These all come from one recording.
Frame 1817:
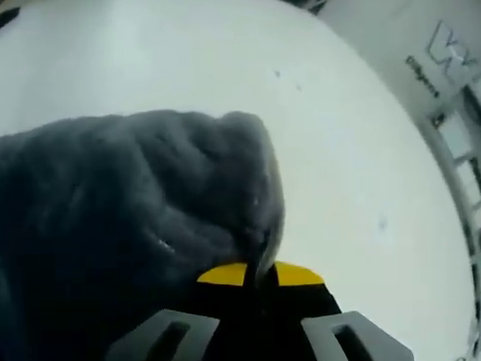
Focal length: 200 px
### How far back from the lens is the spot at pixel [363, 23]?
The camera is 1.466 metres from the spot at pixel [363, 23].

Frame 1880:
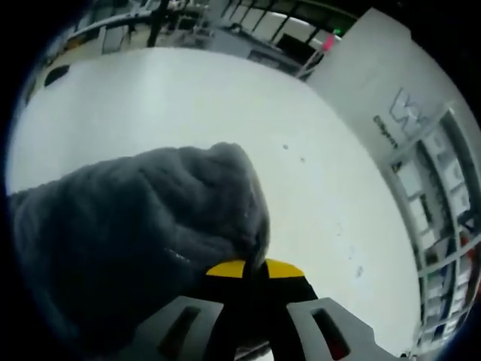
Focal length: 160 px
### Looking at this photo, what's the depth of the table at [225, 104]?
Its depth is about 0.222 metres.

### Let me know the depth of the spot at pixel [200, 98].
0.204 metres or so.

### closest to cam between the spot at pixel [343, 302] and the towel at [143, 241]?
The towel at [143, 241].

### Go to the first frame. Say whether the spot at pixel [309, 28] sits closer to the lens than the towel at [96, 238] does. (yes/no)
no

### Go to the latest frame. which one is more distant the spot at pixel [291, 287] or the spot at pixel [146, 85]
Looks like the spot at pixel [146, 85].

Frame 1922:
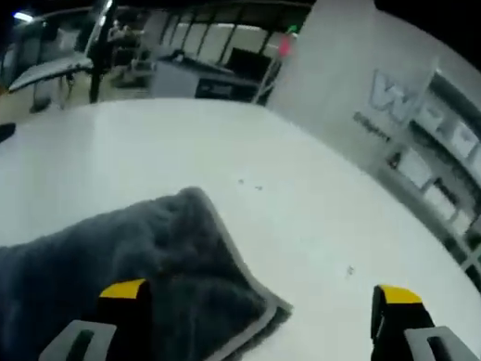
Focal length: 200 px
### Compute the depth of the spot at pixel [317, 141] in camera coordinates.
Roughly 0.771 metres from the viewpoint.

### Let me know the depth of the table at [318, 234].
The table at [318, 234] sits about 0.283 metres away.

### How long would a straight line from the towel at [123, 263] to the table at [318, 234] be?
approx 0.269 metres

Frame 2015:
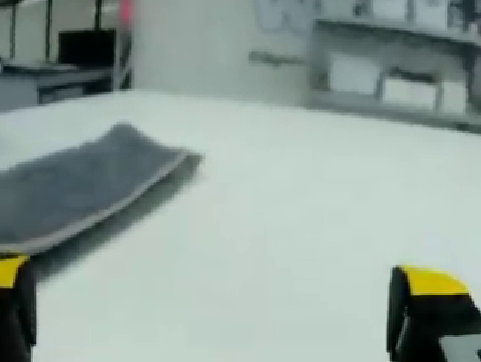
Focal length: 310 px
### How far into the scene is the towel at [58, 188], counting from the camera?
Roughly 0.297 metres from the viewpoint.

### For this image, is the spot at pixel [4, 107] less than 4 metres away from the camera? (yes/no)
yes

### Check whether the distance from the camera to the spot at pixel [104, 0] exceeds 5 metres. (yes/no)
no

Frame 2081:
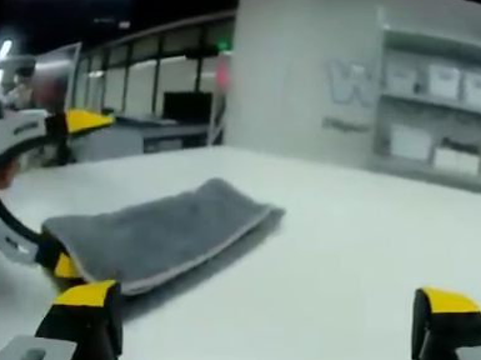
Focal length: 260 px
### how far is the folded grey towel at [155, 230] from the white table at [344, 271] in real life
About 0.246 metres, straight-line.

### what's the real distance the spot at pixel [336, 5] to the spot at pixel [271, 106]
I get 1.420 metres.

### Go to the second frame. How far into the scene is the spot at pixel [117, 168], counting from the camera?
0.087 metres.

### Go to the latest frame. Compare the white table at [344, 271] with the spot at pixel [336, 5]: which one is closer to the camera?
The nearer one is the white table at [344, 271].

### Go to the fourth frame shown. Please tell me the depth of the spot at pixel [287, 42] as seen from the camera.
Looks like 2.562 metres.

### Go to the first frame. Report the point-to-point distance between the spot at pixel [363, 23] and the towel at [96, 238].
About 2.654 metres apart.

